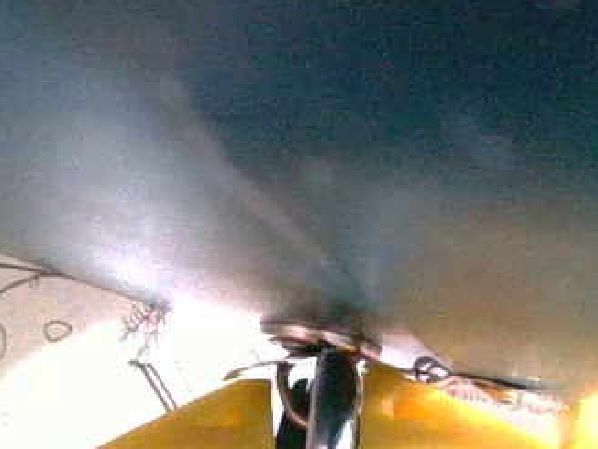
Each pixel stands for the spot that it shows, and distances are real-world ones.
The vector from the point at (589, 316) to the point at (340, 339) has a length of 3 cm.
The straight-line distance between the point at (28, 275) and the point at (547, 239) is 7 cm.
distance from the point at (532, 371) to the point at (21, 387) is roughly 7 cm
